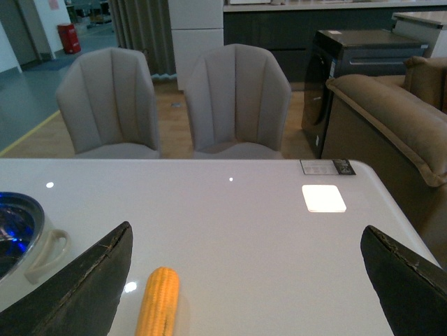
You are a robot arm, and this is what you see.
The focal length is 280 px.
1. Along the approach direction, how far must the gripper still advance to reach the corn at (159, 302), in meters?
About 0.161 meters
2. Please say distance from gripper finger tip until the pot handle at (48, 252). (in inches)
About 15.1 inches
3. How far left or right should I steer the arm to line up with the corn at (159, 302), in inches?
3.8 inches left
